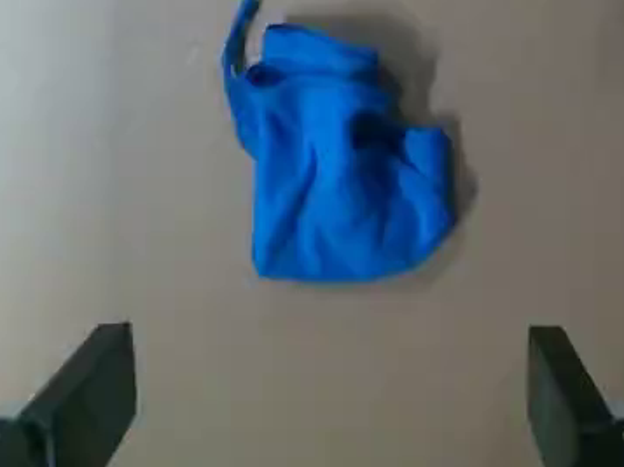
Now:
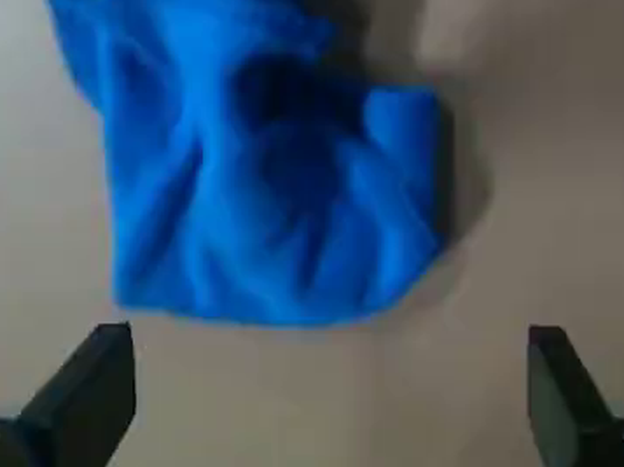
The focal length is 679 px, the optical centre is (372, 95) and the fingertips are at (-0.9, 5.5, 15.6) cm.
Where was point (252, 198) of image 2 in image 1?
[346, 196]
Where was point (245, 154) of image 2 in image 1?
[346, 169]
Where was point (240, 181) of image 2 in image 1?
[339, 186]
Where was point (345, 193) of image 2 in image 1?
[396, 190]
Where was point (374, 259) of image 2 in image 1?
[414, 231]
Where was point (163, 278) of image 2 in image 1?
[287, 256]
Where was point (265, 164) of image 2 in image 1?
[355, 174]
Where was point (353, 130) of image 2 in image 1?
[399, 154]
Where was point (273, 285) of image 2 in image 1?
[357, 251]
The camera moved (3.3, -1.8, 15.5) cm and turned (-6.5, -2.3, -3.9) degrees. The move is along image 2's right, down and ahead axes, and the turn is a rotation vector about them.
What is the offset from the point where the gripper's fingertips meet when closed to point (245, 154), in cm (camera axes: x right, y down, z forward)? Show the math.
Match in image 1: (346, 169)
Lens distortion: small
Without the rotation = (346, 169) rotated by (6.5, 2.3, 3.9) degrees = (371, 91)
Parallax in x = 371 - 245 = 126 px
Pixels from centre = 371 - 372 = -1 px
Depth = (focal length × move right - pixels from centre × move ahead) / parallax = (679 × 3.3 - (-1) × 15.5) / 126 = (2240.7 - (-15.5)) / 126 = 2256.2 / 126 = 17.9 cm
Right of the camera = (x - centre x) × depth / focal length = (245 - 372) × 17.9 / 679 = -3.3 cm
Down from the camera = (y - centre y) × depth / focal length = (154 - 95) × 17.9 / 679 = 1.6 cm
From the fingertips = (right, down, depth) - fingertips = (-3.3, 1.6, 17.9) - (-0.9, 5.5, 15.6) = (-2.4, -3.9, 2.3) cm
If I closed now, would that point be between the fingertips? no
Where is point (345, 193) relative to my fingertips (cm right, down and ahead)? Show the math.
Match in image 1: (396, 190)
Lens distortion: small
Without the rotation = (396, 190) rotated by (6.5, 2.3, 3.9) degrees = (419, 115)
Parallax in y = 115 - 193 = -78 px
Pixels from centre = 115 - 95 = 20 px
Depth = (focal length × move down - pixels from centre × move ahead) / parallax = (679 × (-1.8) - 20 × 15.5) / (-78) = (-1222.2 - 310) / (-78) = -1532.2 / (-78) = 19.6 cm
Right of the camera = (x - centre x) × depth / focal length = (345 - 372) × 19.6 / 679 = -0.8 cm
Down from the camera = (y - centre y) × depth / focal length = (193 - 95) × 19.6 / 679 = 2.8 cm
From the fingertips = (right, down, depth) - fingertips = (-0.8, 2.8, 19.6) - (-0.9, 5.5, 15.6) = (0.1, -2.7, 4.0) cm
If I closed now, would that point be between the fingertips? no
